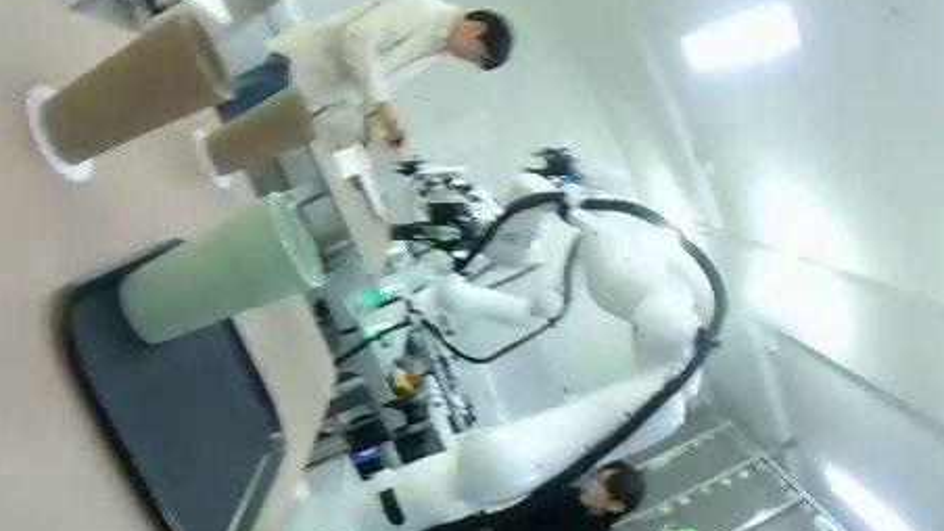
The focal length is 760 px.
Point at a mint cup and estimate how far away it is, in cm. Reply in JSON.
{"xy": [255, 262], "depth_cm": 59.0}
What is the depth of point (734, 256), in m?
4.082
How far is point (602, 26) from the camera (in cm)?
457.3
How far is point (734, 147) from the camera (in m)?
3.611
